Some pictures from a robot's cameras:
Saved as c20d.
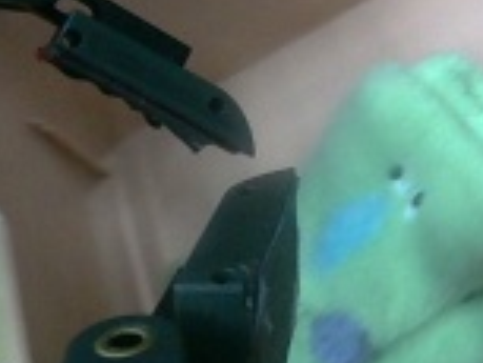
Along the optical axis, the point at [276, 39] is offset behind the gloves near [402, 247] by ten centimetres.
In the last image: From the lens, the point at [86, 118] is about twenty-seven centimetres away.
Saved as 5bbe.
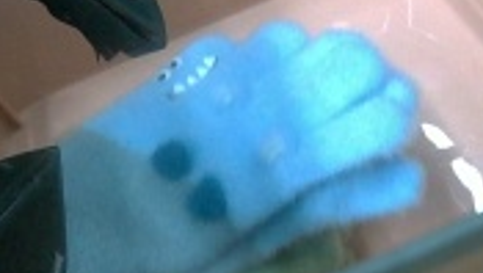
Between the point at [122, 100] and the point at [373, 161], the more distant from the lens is the point at [122, 100].
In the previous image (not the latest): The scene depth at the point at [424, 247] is seventeen centimetres.
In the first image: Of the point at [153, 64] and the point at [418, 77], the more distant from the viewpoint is the point at [418, 77].
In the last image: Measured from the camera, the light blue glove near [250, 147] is nineteen centimetres away.
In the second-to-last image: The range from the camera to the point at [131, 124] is twenty-nine centimetres.
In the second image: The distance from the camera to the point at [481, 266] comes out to nineteen centimetres.
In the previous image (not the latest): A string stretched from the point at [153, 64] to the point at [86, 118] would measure fifteen centimetres.
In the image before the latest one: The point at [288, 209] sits ten centimetres from the camera.
